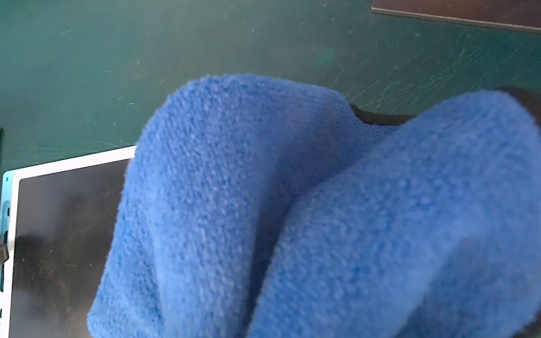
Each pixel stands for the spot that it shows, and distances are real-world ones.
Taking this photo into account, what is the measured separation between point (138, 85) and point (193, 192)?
0.309m

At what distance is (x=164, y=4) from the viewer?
0.353 metres

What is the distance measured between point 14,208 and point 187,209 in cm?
37.1

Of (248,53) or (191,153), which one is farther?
(248,53)

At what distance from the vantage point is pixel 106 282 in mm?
76

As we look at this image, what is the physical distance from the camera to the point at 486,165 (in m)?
0.060

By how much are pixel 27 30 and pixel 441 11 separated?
0.466 m

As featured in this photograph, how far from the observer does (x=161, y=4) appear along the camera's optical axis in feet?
1.160

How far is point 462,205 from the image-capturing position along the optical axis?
2.31 inches

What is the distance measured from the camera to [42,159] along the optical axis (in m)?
0.324

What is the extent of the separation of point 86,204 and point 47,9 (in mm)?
259

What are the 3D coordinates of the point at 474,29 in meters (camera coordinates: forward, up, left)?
(0.295, 0.103, -0.160)

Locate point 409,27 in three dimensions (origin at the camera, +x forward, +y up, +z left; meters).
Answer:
(0.305, 0.112, -0.115)

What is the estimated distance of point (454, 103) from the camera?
0.230 feet

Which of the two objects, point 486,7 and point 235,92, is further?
point 486,7

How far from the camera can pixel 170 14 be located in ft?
1.144

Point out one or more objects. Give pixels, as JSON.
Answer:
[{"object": "blue cloth", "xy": [306, 246]}]

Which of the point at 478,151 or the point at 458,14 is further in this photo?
the point at 458,14
